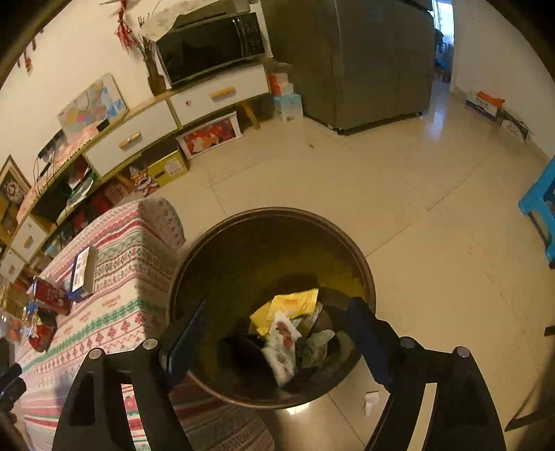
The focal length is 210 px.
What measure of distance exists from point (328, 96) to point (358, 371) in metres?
1.041

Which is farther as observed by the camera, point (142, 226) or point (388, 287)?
point (388, 287)

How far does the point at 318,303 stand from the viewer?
0.462 meters

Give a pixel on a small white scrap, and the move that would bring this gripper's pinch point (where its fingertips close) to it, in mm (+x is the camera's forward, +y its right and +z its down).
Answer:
[371, 402], offset (208, 200, 308)

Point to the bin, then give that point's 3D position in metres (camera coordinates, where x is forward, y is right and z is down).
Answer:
(271,213), at (0.300, -0.011, -0.043)

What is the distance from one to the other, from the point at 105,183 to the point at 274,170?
0.915 m

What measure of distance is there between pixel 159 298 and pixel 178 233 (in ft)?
0.900

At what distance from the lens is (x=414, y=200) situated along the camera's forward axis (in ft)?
2.047

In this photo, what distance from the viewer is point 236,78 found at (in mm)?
755

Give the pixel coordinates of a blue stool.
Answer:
(541,208)

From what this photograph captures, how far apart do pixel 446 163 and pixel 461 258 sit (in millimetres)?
526

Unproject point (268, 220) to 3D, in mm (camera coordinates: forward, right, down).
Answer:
(304, -15, -34)

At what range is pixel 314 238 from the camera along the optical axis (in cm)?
30.0

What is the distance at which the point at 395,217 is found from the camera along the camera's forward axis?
0.599 meters

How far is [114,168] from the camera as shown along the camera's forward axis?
75.7cm

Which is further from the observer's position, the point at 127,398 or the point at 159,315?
the point at 159,315

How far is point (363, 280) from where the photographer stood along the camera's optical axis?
0.227 metres

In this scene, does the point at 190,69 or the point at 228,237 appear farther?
the point at 190,69

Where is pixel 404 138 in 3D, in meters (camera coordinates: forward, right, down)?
(0.843, 0.631, -0.530)

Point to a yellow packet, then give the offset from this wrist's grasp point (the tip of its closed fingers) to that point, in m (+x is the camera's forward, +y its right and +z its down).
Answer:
(295, 304), offset (0.298, 0.033, 0.086)

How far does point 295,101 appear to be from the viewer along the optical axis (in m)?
0.960
